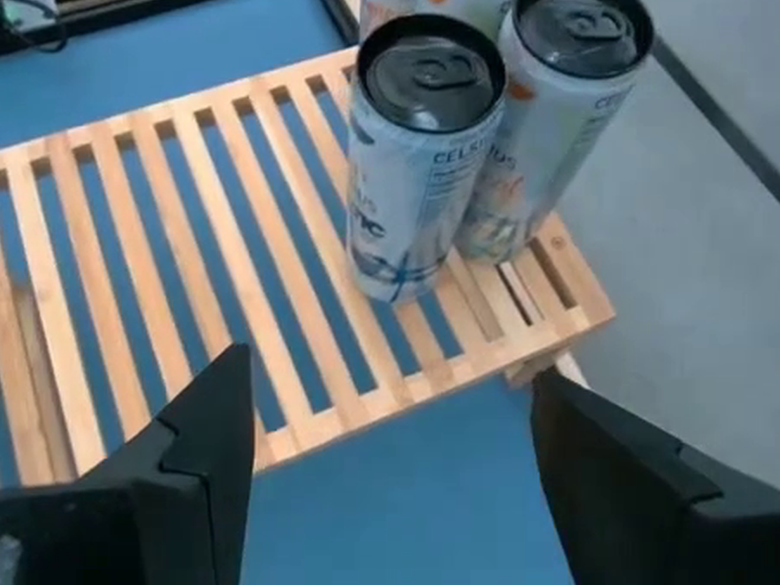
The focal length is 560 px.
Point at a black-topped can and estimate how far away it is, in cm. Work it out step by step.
Position in the image: (431, 71)
Endpoints: (350, 152), (481, 164)
Apparent span = √((481 - 350)² + (164 - 152)²) = 132 px
Actual span ≈ 5.0 cm
Depth = focal length · actual span / apparent span = 560 · 5.0 / 132 = 21.2 cm
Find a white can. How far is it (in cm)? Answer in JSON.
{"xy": [576, 33], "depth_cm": 20.9}
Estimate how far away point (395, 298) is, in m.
0.316
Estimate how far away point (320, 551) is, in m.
0.429
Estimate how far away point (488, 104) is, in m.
0.195
